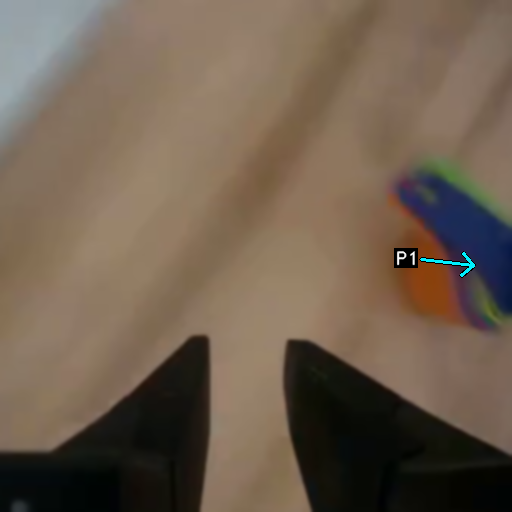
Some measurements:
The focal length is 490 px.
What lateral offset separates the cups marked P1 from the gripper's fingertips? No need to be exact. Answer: 155 mm to the right
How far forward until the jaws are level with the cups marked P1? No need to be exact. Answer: roughly 195 mm
